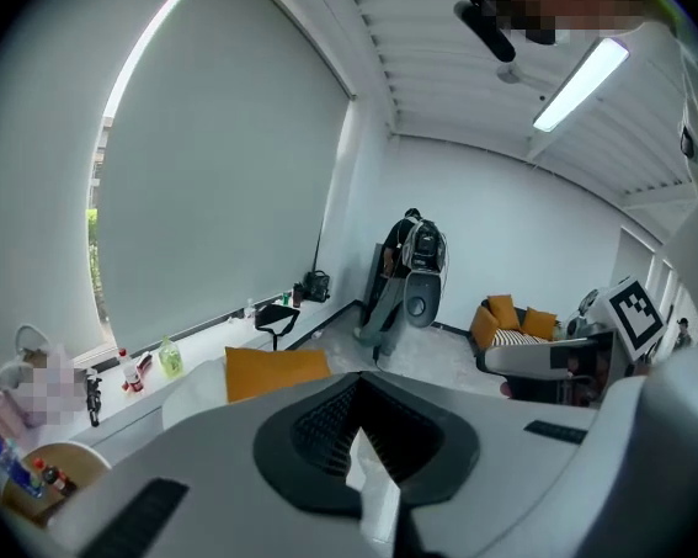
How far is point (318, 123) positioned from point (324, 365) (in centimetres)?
174.5

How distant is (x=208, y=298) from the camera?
2.920 ft

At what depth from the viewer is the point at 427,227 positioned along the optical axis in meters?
1.355

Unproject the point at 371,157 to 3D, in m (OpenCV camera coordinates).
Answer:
(0.240, -1.373, 1.874)

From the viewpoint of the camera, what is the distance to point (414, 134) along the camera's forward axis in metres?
2.064

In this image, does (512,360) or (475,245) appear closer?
(512,360)

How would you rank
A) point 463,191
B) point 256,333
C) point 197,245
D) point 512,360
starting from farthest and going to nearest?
1. point 463,191
2. point 256,333
3. point 197,245
4. point 512,360

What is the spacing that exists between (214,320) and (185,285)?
0.384 metres

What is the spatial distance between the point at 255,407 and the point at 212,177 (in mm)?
1060

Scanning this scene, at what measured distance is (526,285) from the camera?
1.978 metres

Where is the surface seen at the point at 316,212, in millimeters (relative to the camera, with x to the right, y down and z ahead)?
(-297, -617, 1665)

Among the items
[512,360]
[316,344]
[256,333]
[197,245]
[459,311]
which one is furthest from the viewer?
[459,311]

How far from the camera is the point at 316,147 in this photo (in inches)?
53.09

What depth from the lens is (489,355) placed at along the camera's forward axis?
142mm

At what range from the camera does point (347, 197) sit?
170.5 cm

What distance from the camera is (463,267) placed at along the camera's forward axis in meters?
2.267

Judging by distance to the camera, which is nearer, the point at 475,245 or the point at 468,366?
the point at 468,366

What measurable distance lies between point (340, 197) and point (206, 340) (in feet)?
5.217

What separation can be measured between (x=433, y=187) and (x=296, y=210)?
6.094 feet

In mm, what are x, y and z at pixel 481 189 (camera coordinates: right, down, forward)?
(1722, -1190, 1978)

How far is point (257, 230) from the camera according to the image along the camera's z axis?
1.109m

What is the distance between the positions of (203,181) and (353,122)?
1.549 metres

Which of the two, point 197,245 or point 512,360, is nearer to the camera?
point 512,360
